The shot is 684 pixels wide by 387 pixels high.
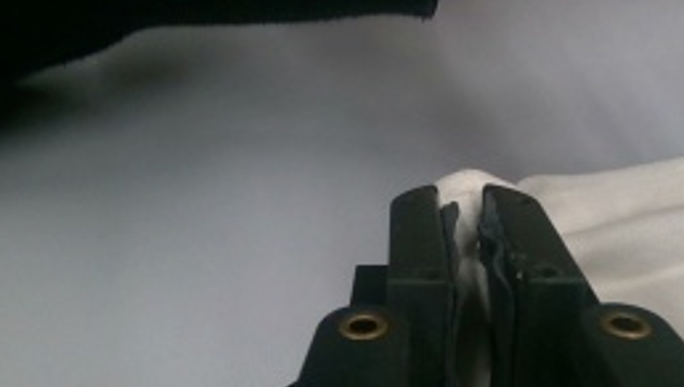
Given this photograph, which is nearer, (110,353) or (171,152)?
(110,353)

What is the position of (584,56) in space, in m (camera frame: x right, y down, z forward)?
(0.099, -0.056, 0.225)

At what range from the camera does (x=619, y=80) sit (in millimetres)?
216

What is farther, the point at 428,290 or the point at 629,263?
the point at 629,263

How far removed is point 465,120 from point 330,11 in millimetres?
83

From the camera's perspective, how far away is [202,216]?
0.634 feet

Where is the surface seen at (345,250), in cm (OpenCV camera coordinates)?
(0.2, 1.8, 18.2)

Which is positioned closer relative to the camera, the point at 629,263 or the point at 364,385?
the point at 364,385

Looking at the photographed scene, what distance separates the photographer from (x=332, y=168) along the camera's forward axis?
200 millimetres

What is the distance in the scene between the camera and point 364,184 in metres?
0.195

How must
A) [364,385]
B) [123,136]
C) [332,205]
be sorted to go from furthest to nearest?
1. [123,136]
2. [332,205]
3. [364,385]

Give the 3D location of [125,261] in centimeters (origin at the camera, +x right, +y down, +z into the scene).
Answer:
(-6.6, 2.1, 18.6)

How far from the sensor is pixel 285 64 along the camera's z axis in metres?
0.231

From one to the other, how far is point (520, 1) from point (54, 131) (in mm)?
193

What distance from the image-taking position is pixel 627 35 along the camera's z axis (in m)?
0.230

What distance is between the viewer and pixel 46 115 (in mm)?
224

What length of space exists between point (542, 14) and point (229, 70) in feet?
0.437

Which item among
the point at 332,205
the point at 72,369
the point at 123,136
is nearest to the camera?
the point at 72,369

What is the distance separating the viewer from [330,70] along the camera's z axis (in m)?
0.228

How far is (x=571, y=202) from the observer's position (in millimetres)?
180

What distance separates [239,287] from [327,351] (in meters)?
0.115

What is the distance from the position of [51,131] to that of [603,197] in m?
0.193

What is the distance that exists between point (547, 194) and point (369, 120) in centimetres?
6.9
